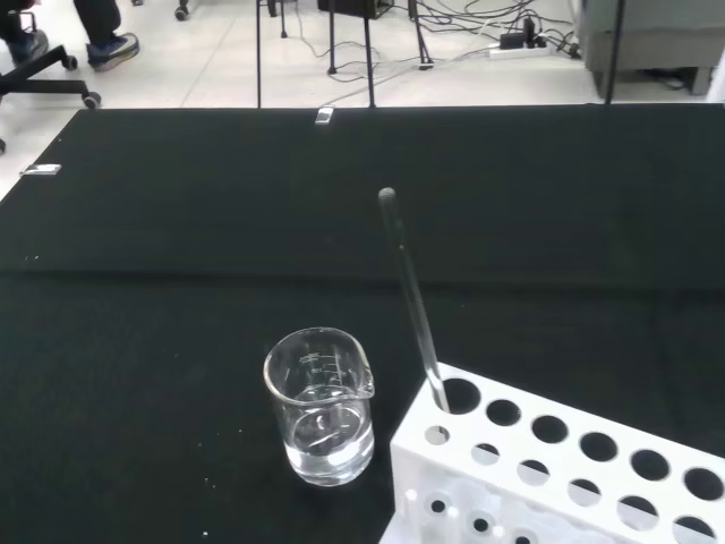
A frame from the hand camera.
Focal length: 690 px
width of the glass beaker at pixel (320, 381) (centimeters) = 6.6
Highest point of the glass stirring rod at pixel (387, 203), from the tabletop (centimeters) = 24.2
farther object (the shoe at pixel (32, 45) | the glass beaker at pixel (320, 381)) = shoe
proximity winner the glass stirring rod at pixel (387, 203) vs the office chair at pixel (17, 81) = glass stirring rod
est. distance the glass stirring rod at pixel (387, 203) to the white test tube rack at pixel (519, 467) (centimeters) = 17.5
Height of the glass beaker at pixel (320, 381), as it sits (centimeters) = 9.9
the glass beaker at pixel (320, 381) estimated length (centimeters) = 11.5
